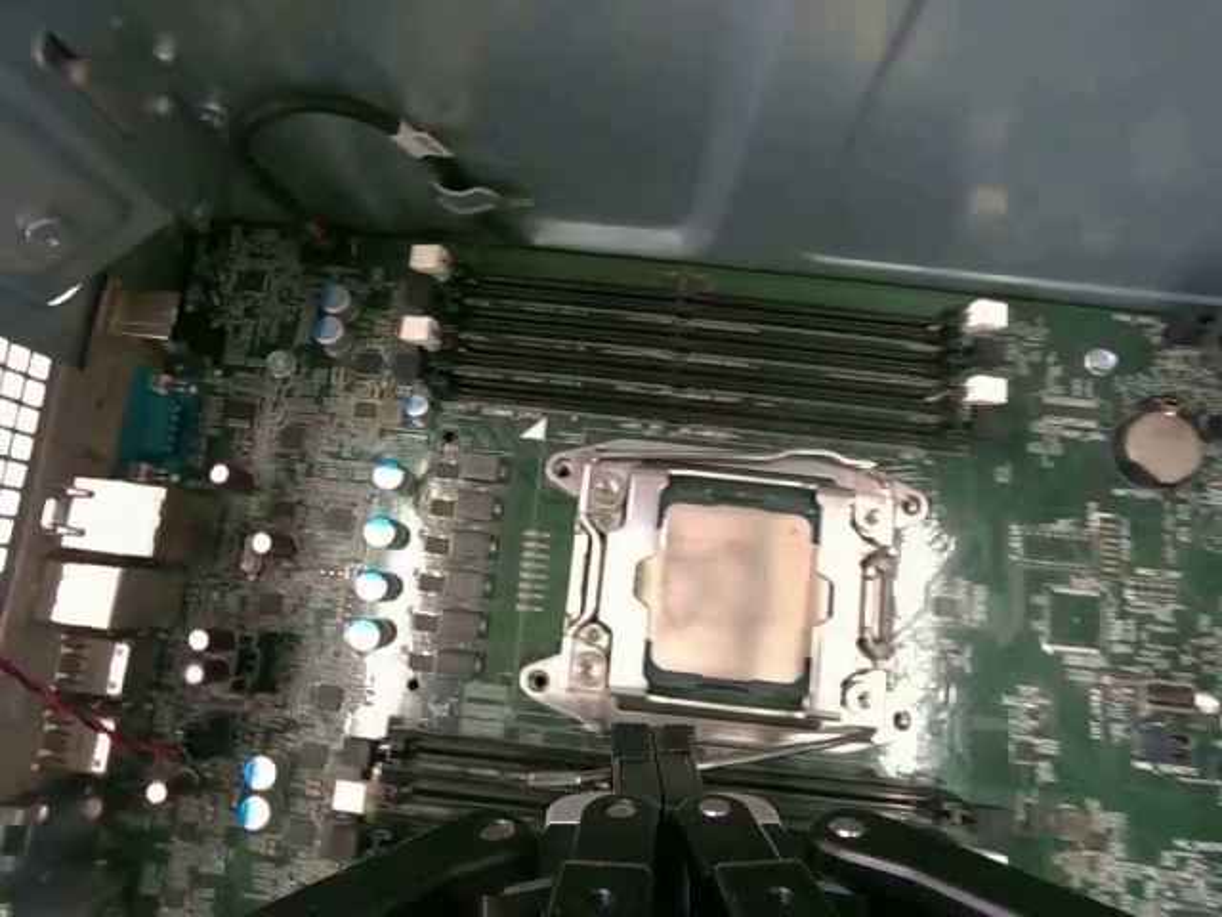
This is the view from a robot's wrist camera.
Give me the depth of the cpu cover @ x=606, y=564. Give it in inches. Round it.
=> Approximately 8 in.
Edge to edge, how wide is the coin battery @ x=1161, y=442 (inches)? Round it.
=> Probably around 1 in.
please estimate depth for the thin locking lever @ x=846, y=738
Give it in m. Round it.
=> Somewhere near 0.19 m.
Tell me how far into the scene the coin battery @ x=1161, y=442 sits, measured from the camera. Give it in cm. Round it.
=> The depth is 20 cm.
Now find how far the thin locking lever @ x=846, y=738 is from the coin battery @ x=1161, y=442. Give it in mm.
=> I get 117 mm.
